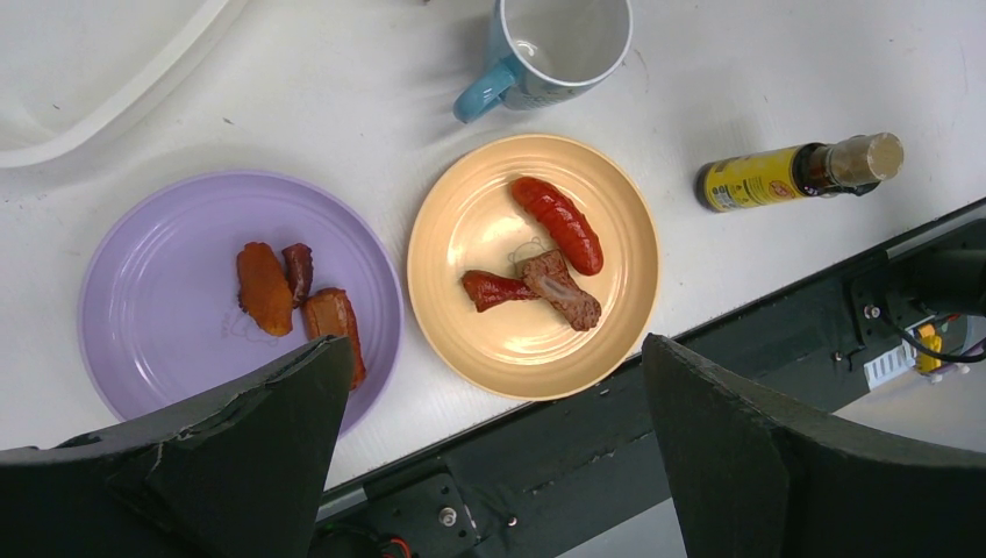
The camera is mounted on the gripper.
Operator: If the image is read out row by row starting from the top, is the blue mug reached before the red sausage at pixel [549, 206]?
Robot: yes
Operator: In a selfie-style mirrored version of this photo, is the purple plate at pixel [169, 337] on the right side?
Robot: yes
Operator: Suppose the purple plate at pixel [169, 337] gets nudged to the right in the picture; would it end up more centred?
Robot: yes
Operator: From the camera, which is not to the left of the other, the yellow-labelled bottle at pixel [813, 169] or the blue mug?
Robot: the yellow-labelled bottle
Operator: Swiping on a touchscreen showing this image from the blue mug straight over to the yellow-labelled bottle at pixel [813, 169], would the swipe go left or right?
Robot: right
